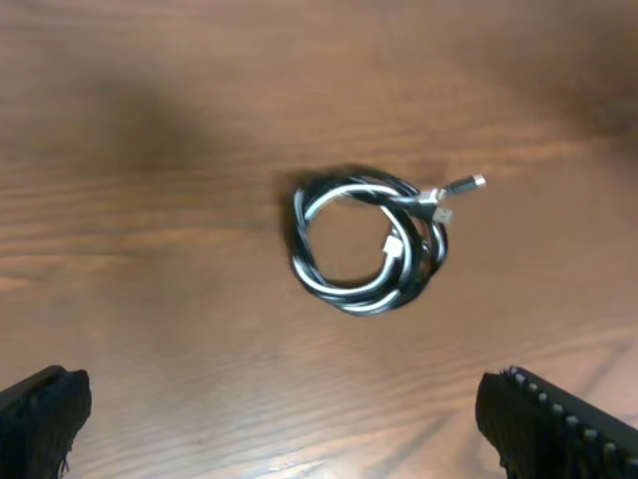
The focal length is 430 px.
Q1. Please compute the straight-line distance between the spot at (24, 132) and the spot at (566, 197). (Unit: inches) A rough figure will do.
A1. 19

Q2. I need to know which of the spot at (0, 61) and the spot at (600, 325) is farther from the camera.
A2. spot at (600, 325)

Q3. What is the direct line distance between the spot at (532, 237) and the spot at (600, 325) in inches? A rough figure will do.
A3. 4

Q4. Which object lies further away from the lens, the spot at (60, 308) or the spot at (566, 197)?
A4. spot at (566, 197)

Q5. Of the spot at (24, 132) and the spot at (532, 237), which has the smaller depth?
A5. spot at (24, 132)

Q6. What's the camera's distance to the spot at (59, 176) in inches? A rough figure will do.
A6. 12

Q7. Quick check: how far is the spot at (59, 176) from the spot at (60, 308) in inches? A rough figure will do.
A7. 4

